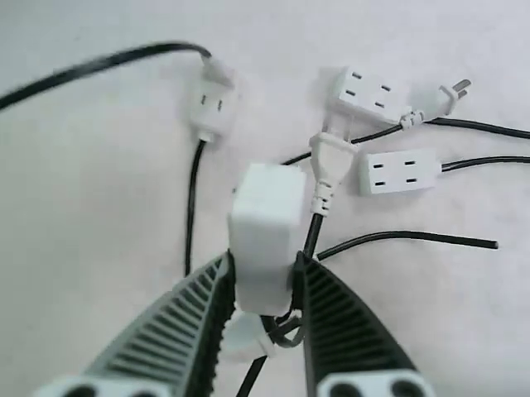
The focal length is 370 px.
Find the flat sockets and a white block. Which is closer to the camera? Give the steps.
Flat sockets: pixel (400, 172), depth ≈ 26.2 cm
White block: pixel (267, 216), depth ≈ 10.7 cm
Comparison: 10.7 < 26.2
Answer: white block
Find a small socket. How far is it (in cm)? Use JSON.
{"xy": [214, 102], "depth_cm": 27.1}
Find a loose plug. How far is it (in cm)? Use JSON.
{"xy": [331, 160], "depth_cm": 19.9}
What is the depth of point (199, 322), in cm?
9.3
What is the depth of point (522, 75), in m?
0.275
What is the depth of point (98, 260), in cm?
28.7
